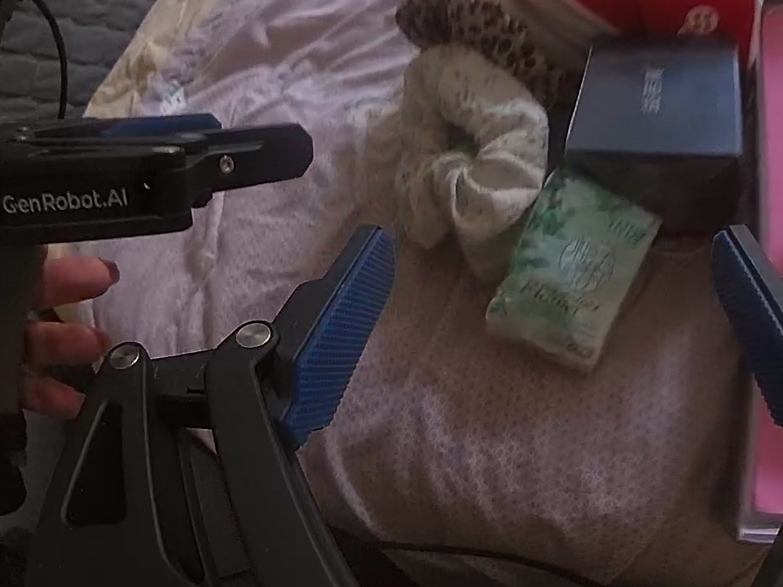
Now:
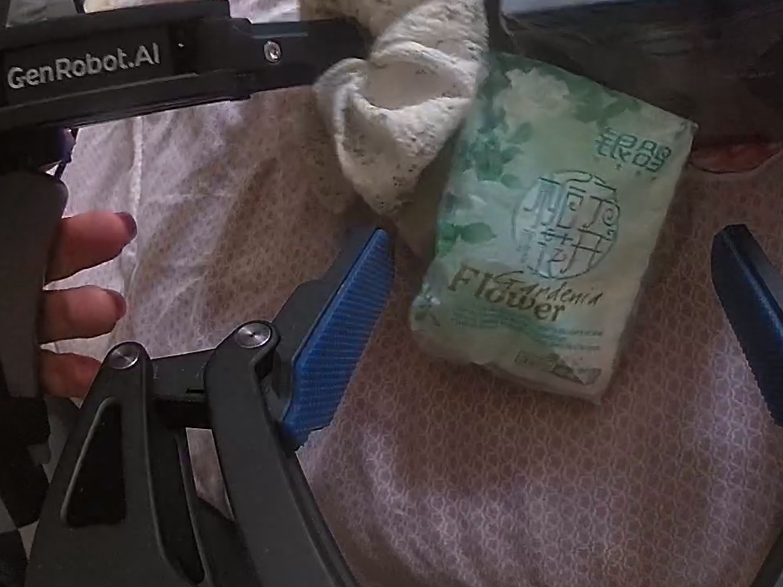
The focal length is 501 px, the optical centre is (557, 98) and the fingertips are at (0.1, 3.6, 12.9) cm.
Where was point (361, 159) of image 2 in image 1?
[465, 215]
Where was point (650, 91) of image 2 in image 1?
[638, 198]
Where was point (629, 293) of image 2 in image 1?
[613, 309]
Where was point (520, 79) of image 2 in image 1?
[570, 184]
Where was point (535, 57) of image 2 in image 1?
[578, 172]
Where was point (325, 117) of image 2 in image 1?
[438, 186]
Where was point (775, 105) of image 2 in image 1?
[708, 216]
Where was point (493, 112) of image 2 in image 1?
[555, 199]
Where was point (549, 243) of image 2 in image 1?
[577, 272]
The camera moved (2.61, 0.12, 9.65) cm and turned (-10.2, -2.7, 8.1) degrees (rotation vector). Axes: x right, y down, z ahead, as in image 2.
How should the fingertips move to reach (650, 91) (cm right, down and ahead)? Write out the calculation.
In image 1: (638, 198)
Lens distortion: small
With the camera's turn undone = (638, 198) rotated by (10.2, 2.7, -8.1) degrees = (668, 94)
Parallax in x = 668 - 650 = 18 px
Pixels from centre = 668 - 557 = 111 px
Depth = (focal length * move right - pixels from centre * move ahead) / parallax = (501 * 2.61 - 111 * 9.65) / 18 = (1307.61 - 1071.15) / 18 = 236.46 / 18 = 13.1 cm
Right of the camera = (x - centre x) * depth / focal length = (650 - 557) * 13.1 / 501 = 2.4 cm
Down from the camera = (y - centre y) * depth / focal length = (91 - 98) * 13.1 / 501 = -0.2 cm
From the fingertips = (right, down, depth) - fingertips = (2.4, -0.2, 13.1) - (0.1, 3.6, 12.9) = (2.3, -3.8, 0.2) cm
Between the fingers? no
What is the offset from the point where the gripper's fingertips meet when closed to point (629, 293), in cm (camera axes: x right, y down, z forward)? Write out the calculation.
In image 1: (613, 309)
Lens distortion: too large to triangulate
Estimated depth: about 11.0 cm
Right of the camera: about 1.7 cm
Down from the camera: about 4.6 cm
From the fingertips = (right, down, depth) - fingertips = (1.7, 4.6, 11.0) - (0.1, 3.6, 12.9) = (1.6, 1.0, -1.9) cm
Between the fingers? yes
